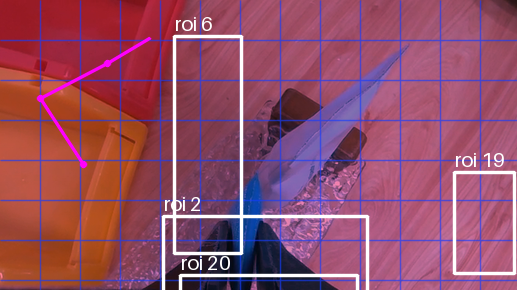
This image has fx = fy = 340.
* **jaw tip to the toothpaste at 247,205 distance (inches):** 1.2
